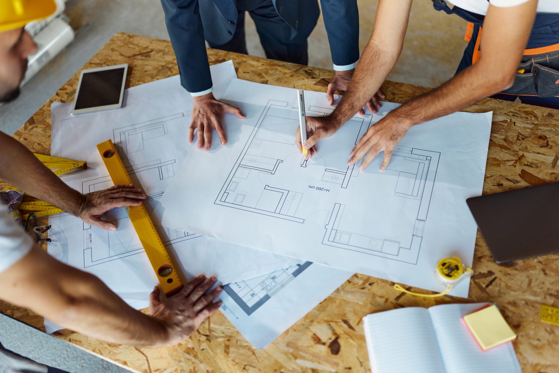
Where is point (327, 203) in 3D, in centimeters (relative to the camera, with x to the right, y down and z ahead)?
(14, 5, 104)

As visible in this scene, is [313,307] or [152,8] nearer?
[313,307]

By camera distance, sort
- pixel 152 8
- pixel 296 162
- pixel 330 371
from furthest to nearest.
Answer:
1. pixel 152 8
2. pixel 296 162
3. pixel 330 371

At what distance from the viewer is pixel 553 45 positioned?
1.14 meters

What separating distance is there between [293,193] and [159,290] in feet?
1.56

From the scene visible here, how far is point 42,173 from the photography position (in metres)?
1.08

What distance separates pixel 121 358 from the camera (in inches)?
34.2

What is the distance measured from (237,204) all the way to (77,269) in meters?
0.47

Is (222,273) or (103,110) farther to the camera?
(103,110)

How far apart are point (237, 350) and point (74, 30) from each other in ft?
11.4

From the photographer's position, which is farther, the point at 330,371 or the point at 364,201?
the point at 364,201

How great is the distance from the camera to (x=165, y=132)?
4.33 ft

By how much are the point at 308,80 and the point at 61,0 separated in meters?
3.08

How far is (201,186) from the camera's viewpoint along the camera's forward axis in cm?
114

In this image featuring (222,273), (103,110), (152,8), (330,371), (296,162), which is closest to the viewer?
(330,371)

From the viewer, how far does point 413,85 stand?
4.30 feet

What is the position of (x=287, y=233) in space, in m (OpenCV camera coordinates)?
(0.02, 0.14, 1.00)

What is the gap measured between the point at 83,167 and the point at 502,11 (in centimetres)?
136

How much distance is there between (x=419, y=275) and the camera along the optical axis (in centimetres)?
89

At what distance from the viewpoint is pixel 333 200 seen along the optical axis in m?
1.04

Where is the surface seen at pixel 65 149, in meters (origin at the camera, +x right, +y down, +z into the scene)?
(-0.82, -0.14, 1.33)

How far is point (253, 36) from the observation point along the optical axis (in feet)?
10.0

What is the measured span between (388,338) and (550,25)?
1101mm
